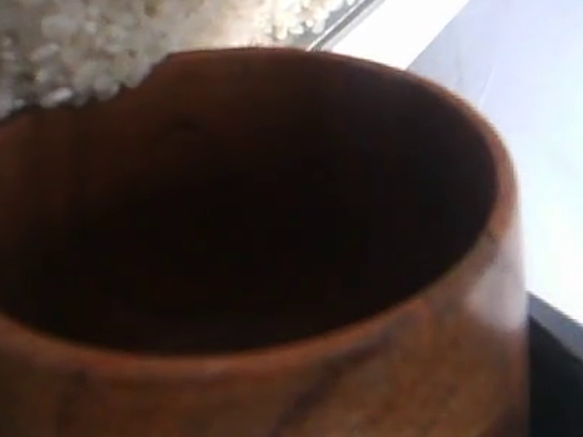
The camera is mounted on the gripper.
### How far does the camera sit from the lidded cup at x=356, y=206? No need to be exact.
Lidded cup not found

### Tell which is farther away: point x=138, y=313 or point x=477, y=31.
Point x=477, y=31

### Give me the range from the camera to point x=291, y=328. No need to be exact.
Approx. 13cm

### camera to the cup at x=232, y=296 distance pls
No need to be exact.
Approx. 13cm

